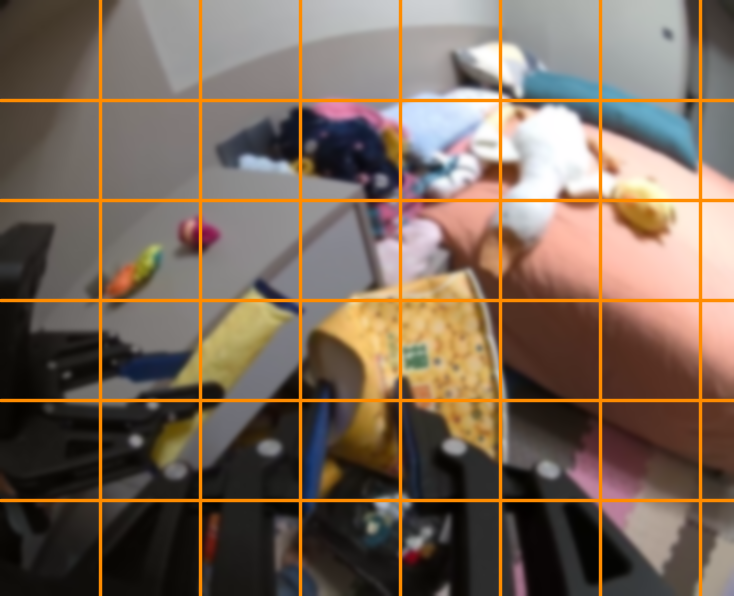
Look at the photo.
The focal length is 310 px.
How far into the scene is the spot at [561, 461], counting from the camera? 70.3 centimeters
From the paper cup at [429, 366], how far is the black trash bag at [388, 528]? 81.0 centimeters
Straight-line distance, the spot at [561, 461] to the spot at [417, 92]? 152.3 centimeters
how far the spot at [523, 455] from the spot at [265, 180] 95.6 centimeters
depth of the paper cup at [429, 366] 12.8 centimeters
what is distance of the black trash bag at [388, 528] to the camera 67.6 centimeters
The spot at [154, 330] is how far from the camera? 30.4 centimeters
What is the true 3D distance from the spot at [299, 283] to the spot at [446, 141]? 70.7 centimeters
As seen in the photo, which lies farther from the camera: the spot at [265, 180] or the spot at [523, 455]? The spot at [523, 455]
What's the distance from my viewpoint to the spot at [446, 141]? 82.6 centimeters
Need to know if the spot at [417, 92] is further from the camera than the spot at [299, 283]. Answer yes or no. Yes
